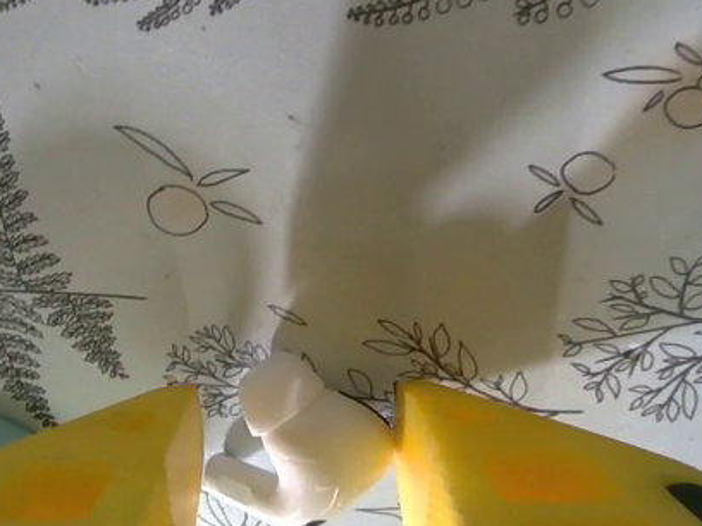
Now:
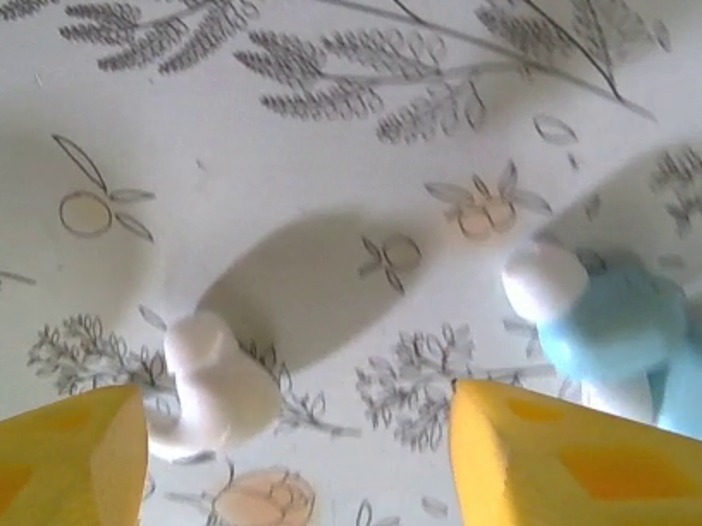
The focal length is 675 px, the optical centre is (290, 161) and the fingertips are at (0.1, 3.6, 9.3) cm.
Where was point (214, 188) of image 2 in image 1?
[317, 142]
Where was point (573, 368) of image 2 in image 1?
out of view
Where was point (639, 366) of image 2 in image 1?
out of view
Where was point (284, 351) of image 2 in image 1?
[459, 329]
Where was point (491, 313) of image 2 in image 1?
out of view
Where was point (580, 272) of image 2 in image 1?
out of view
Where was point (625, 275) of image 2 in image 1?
out of view
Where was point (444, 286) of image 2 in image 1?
[661, 203]
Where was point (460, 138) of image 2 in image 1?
out of view
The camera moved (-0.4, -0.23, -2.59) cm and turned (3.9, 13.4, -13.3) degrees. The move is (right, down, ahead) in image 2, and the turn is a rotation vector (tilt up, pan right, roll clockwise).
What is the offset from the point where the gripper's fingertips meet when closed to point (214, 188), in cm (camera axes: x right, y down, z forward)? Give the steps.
Same point in image 1: (317, 142)
Lens distortion: small
With the camera's turn undone = (317, 142) rotated by (-3.9, -13.4, 13.3) degrees = (157, 176)
Parallax in x = 157 - 214 = -57 px
Pixels from centre = 157 - 290 = -133 px
Depth = (focal length * move right - pixels from centre * move ahead) / parallax = (675 * (-0.4) - (-133) * (-2.59)) / (-57) = (-270 - 344.47) / (-57) = -614.47 / (-57) = 10.8 cm
Right of the camera = (x - centre x) * depth / focal length = (214 - 290) * 10.8 / 675 = -1.2 cm
Down from the camera = (y - centre y) * depth / focal length = (188 - 161) * 10.8 / 675 = 0.4 cm
From the fingertips = (right, down, depth) - fingertips = (-1.2, 0.4, 10.8) - (0.1, 3.6, 9.3) = (-1.3, -3.2, 1.5) cm
Between the fingers? no
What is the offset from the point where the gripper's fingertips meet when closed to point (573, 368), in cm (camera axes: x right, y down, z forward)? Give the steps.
Same point in image 1: out of view, so can't triangulate
Estimated depth ~ 10.1 cm
Right of the camera = (x - centre x) * depth / focal length = (573 - 290) * 10.1 / 675 = 4.2 cm
Down from the camera = (y - centre y) * depth / focal length = (368 - 161) * 10.1 / 675 = 3.1 cm
From the fingertips = (right, down, depth) - fingertips = (4.2, 3.1, 10.1) - (0.1, 3.6, 9.3) = (4.1, -0.5, 0.8) cm
Between the fingers? maybe
